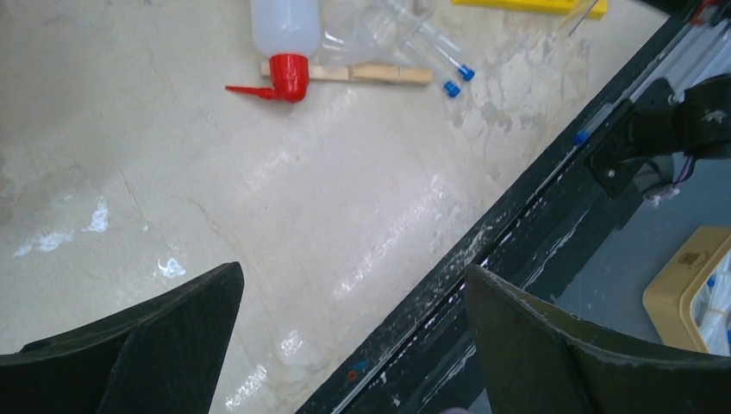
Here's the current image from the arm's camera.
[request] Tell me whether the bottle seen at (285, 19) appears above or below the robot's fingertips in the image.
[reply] above
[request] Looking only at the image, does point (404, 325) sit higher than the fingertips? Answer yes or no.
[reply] no
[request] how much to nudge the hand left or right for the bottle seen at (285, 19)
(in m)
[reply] 0.063 m to the left
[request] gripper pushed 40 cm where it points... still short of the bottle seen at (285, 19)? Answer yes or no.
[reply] no
